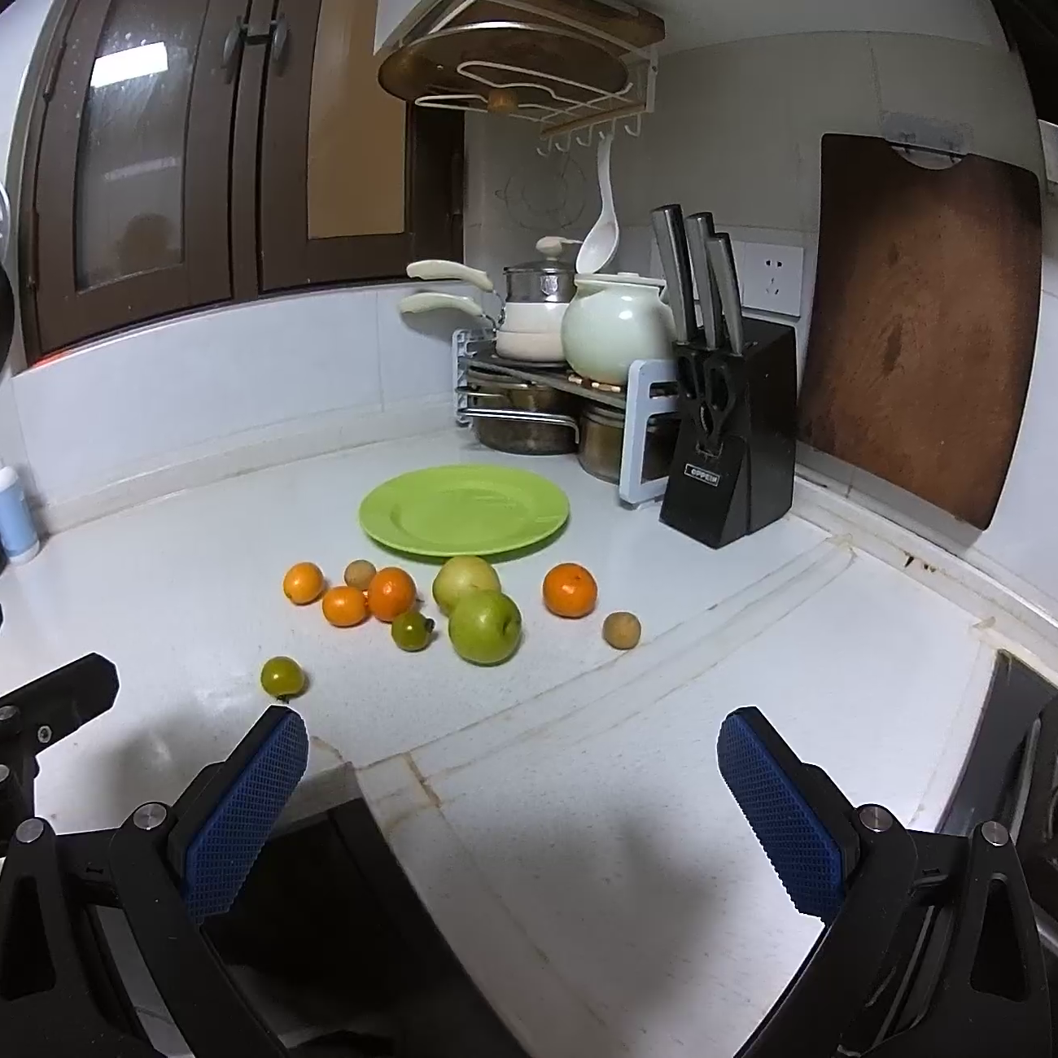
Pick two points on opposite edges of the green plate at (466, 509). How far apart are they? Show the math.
Real size ≈ 21.7 cm
Edges: (359, 514), (568, 507)
Size in pixels = √((568 − 359)² + (514 − 507)²) = 209 px
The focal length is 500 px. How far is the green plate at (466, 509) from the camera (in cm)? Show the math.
Distance from the camera = focal length × real size / size in pixels = 500 × 21.7 / 209 = 51.9 cm
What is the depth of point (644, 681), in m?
0.327
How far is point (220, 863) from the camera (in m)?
0.064
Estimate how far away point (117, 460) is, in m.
0.553
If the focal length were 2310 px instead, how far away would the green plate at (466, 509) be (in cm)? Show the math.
Distance from the camera = focal length × real size / size in pixels = 2310 × 21.7 / 209 = 239.8 cm
